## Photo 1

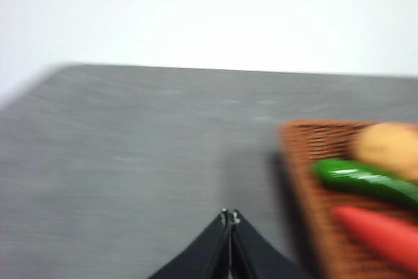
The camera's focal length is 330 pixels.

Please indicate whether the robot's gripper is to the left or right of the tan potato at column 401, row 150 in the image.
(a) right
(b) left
b
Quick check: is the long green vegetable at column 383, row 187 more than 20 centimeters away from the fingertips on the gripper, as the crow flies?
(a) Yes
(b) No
a
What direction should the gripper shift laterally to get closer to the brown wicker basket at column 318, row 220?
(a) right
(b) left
a
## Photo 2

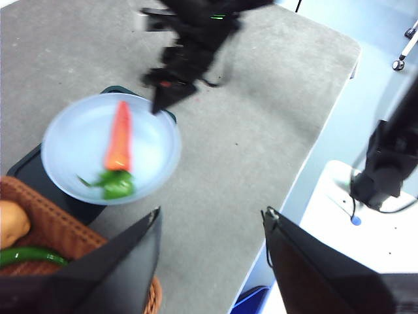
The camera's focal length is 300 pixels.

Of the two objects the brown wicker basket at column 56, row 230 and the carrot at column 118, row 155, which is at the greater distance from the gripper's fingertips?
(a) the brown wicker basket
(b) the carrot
b
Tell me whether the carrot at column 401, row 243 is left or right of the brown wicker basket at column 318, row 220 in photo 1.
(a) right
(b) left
a
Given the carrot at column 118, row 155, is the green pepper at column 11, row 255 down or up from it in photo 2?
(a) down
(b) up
a
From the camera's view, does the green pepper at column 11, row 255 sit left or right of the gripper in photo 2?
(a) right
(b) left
b
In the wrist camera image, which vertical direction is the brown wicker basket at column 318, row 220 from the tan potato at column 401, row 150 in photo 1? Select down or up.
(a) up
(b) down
b
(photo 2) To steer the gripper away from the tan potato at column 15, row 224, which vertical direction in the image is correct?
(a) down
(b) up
b
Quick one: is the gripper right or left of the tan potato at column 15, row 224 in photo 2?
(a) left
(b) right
b
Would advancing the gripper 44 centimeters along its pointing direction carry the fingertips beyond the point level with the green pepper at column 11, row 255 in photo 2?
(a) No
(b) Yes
b
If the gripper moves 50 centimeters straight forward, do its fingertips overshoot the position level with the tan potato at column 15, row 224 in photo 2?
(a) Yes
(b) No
a
